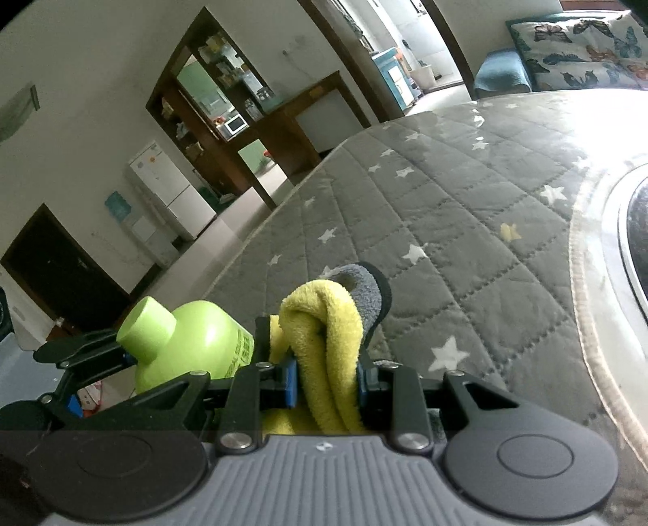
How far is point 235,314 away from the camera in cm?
32.5

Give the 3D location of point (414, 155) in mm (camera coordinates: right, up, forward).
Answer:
(117, 163, 356)

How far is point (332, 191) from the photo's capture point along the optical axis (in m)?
0.41

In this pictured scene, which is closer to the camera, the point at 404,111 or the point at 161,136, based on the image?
the point at 404,111

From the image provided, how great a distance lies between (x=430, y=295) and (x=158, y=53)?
4042 millimetres

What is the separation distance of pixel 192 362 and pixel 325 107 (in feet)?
8.27

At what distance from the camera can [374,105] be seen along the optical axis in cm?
200.5

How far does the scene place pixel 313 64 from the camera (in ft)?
6.28

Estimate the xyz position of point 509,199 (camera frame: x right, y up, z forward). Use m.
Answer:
(0.153, 0.068, 0.208)

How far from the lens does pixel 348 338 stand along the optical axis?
0.10 metres

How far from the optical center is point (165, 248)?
3.67 metres

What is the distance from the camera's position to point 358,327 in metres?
0.11

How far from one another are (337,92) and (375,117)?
36.0cm

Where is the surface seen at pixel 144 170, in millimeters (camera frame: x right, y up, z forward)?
(-2272, 1400, 3147)

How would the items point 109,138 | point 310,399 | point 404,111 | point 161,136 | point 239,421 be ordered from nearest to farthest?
point 239,421 < point 310,399 < point 404,111 < point 109,138 < point 161,136

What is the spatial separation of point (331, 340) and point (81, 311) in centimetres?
447.5

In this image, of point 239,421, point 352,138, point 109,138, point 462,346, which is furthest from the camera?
point 109,138

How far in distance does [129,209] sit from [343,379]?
168.30 inches

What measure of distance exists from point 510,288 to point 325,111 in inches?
97.60

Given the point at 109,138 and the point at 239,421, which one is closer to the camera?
the point at 239,421

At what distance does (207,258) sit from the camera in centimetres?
295.3

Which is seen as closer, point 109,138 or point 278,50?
point 278,50

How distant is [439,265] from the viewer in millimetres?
207
